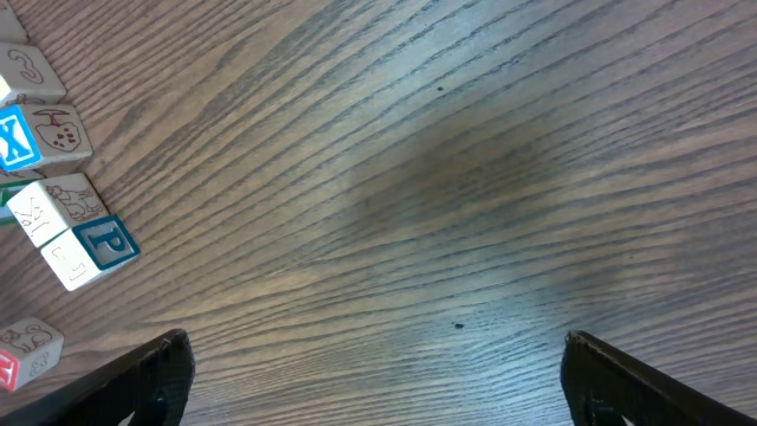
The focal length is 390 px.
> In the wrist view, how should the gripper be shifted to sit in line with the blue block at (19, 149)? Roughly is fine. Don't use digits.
left by one hundred eighty-nine millimetres, up by seventeen millimetres
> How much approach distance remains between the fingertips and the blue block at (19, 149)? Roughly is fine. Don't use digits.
one hundred twenty-four millimetres
